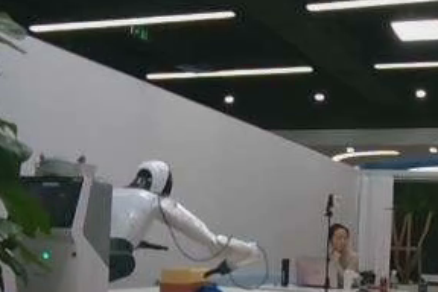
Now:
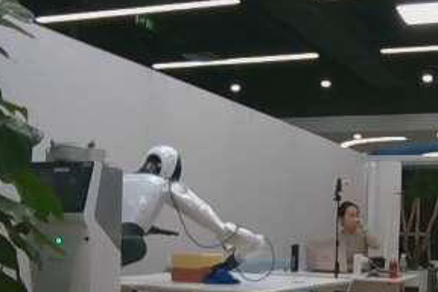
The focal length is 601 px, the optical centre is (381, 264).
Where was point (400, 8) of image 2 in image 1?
[395, 25]
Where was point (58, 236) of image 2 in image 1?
[45, 251]
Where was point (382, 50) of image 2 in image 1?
[376, 66]
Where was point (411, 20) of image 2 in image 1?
[405, 36]
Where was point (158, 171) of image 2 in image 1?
[149, 185]
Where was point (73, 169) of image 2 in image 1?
[62, 184]
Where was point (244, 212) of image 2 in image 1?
[234, 226]
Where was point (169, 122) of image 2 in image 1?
[161, 135]
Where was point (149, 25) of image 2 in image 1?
[144, 35]
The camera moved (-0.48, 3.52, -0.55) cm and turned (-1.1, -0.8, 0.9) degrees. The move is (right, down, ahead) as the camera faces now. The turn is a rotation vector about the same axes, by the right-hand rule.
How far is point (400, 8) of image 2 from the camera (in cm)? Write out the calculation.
In image 1: (395, 25)
Lens distortion: small
With the camera's turn undone = (395, 25) rotated by (1.1, 0.8, -0.9) degrees = (400, 11)
Disparity in y = 11 - 8 = 3 px, too small to triangulate
Depth by eye ≈ 669.3 cm
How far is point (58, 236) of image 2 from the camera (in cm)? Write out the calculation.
In image 1: (45, 251)
Lens distortion: small
With the camera's turn undone = (45, 251) rotated by (1.1, 0.8, -0.9) degrees = (56, 245)
Disparity in y = 245 - 236 = 9 px, too small to triangulate
Depth by eye ≈ 236.3 cm
